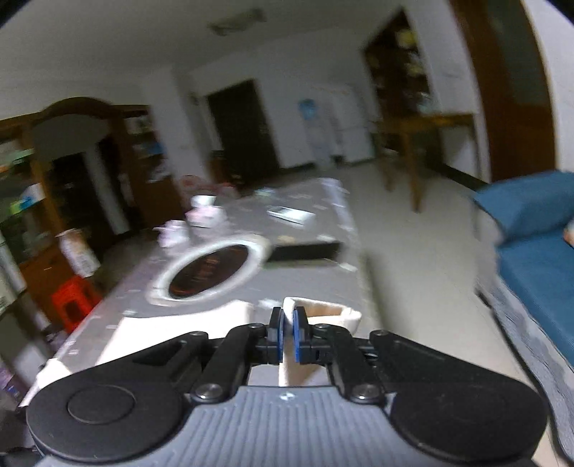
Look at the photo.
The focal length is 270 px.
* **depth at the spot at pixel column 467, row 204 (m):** 1.90
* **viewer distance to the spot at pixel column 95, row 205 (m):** 4.03
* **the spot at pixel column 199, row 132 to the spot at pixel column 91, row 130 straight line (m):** 2.14
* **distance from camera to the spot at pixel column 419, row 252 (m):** 1.57
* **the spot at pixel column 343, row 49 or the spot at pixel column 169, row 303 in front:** spot at pixel column 169, row 303
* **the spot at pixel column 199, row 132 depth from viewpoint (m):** 4.14
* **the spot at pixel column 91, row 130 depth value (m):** 3.52
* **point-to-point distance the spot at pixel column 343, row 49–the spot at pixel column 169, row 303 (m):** 5.05
